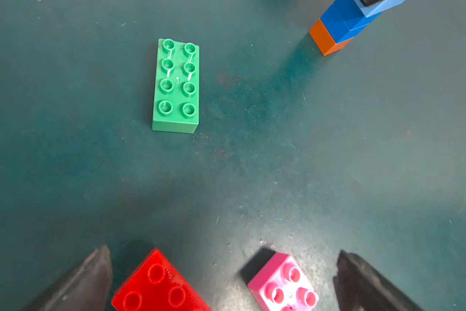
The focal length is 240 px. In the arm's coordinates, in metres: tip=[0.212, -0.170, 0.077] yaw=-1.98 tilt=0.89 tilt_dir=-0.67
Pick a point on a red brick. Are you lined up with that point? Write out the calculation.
Red brick: at (171, 301)
Spot straight below the gripper: (193, 255)
Offset right in the picture ~ -0.014 m
Offset up in the picture ~ -0.019 m
Picture right, in the arm's axes = (cos(yaw), sin(yaw)) = (cos(-1.98), sin(-1.98)) = (-0.398, -0.917)
Picture up, in the arm's axes = (-sin(yaw), cos(yaw)) = (0.917, -0.398)
Move = offset right * picture right + offset up * picture up = -0.014 * (-0.398, -0.917) + (-0.019) * (0.917, -0.398) = (-0.012, 0.020) m
Goal = tip + move = (0.212, -0.170) + (-0.012, 0.020) = (0.200, -0.150) m
Distance to move = sqrt((-0.012)**2 + 0.020**2) = 0.023 m
Lined up (within 0.02 m)? 0.023 >= 0.02, so no
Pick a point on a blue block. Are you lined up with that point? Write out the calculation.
Blue block: at (343, 22)
Spot straight below the gripper: (193, 255)
Offset right in the picture ~ 0.127 m
Offset up in the picture ~ 0.185 m
Picture right, in the arm's axes = (cos(yaw), sin(yaw)) = (cos(-1.98), sin(-1.98)) = (-0.398, -0.917)
Picture up, in the arm's axes = (-sin(yaw), cos(yaw)) = (0.917, -0.398)
Move = offset right * picture right + offset up * picture up = 0.127 * (-0.398, -0.917) + 0.185 * (0.917, -0.398) = (0.119, -0.190) m
Goal = tip + move = (0.212, -0.170) + (0.119, -0.190) = (0.331, -0.360) m
Distance to move = sqrt(0.119**2 + (-0.190)**2) = 0.224 m
Lined up (within 0.02 m)? 0.224 >= 0.02, so no
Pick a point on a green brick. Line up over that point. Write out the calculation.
Green brick: at (175, 84)
Spot straight below the gripper: (193, 255)
Offset right in the picture ~ -0.021 m
Offset up in the picture ~ 0.105 m
Picture right, in the arm's axes = (cos(yaw), sin(yaw)) = (cos(-1.98), sin(-1.98)) = (-0.398, -0.917)
Picture up, in the arm's axes = (-sin(yaw), cos(yaw)) = (0.917, -0.398)
Move = offset right * picture right + offset up * picture up = -0.021 * (-0.398, -0.917) + 0.105 * (0.917, -0.398) = (0.105, -0.023) m
Goal = tip + move = (0.212, -0.170) + (0.105, -0.023) = (0.317, -0.193) m
Distance to move = sqrt(0.105**2 + (-0.023)**2) = 0.107 m
Already lined up (within 0.02 m)? 0.107 >= 0.02, so no
